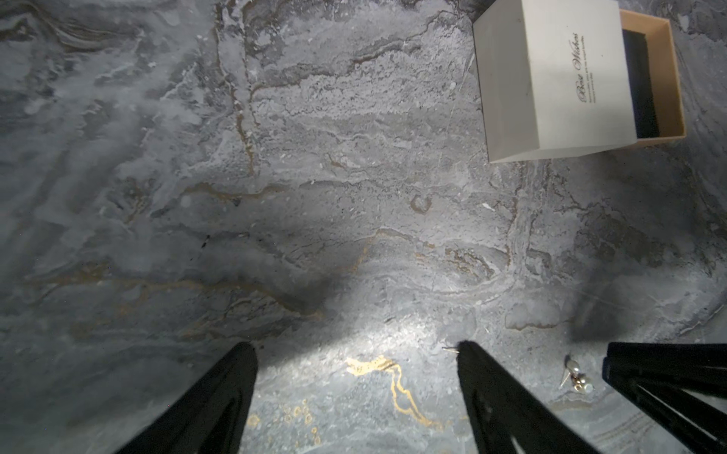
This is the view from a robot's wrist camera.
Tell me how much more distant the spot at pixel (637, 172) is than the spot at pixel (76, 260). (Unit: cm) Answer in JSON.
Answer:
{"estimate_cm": 12.5}
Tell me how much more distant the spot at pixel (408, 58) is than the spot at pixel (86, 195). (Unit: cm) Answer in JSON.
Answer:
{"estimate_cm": 5.2}
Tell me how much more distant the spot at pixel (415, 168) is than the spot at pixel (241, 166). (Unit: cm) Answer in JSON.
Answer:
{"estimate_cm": 3.1}
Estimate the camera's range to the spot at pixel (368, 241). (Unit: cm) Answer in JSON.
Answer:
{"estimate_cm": 14.3}
